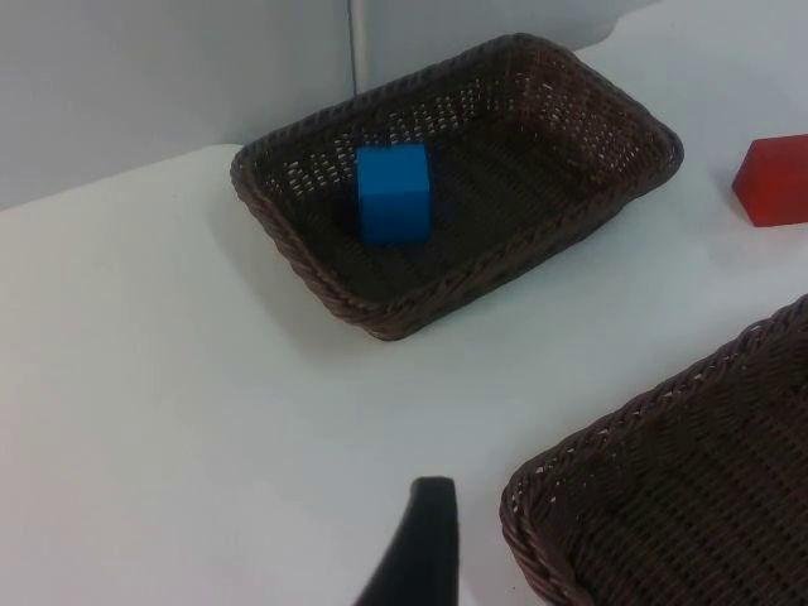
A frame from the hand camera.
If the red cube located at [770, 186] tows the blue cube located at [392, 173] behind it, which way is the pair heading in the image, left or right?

Right.

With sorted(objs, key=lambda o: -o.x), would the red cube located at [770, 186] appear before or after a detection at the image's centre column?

Before.

